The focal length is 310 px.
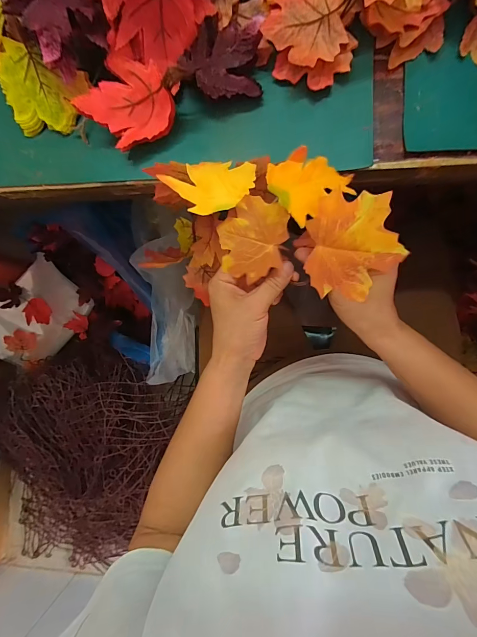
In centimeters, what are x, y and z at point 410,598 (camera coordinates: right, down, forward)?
(9.2, 15.0, 16.9)

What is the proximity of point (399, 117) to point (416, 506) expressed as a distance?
1.184ft

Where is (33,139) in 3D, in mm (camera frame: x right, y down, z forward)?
(-245, -214, 376)

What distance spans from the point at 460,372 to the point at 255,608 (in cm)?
26.4

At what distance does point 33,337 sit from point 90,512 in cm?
60.4

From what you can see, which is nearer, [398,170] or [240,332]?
[240,332]

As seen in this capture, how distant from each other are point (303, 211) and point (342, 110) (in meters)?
0.166

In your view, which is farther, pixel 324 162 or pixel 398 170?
pixel 398 170

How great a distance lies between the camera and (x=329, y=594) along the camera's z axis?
0.175 metres

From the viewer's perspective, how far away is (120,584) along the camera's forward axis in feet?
0.818

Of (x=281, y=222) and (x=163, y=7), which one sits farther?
(x=163, y=7)

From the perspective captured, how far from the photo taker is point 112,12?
0.982 ft

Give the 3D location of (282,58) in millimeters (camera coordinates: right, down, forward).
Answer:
(46, -273, 330)

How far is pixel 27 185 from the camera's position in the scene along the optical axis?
14.88 inches

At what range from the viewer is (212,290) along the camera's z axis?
30.7 cm

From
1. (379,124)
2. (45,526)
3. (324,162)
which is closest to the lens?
(324,162)

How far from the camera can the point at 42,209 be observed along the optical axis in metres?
0.762

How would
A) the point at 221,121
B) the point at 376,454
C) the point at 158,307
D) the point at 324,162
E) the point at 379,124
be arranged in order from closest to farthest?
the point at 376,454
the point at 324,162
the point at 379,124
the point at 221,121
the point at 158,307

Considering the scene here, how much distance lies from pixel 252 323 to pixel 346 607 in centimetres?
19.7

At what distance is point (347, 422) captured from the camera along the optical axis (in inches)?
11.67

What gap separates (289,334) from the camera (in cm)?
56.7

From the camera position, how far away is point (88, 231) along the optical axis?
0.753m

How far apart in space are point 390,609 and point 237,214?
286 mm
